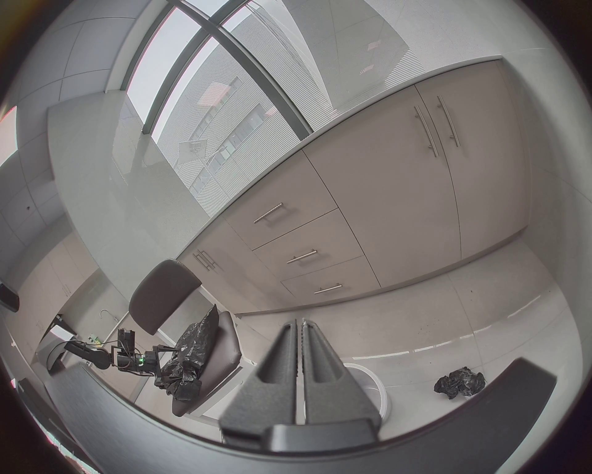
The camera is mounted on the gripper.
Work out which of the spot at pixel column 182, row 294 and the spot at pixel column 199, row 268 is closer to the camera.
The spot at pixel column 182, row 294
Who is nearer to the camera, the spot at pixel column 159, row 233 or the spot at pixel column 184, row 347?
The spot at pixel column 184, row 347
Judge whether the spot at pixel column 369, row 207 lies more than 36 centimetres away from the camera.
Yep
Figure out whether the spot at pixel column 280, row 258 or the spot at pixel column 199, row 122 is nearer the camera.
The spot at pixel column 280, row 258
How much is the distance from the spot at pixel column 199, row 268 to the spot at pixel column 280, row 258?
67.1 centimetres
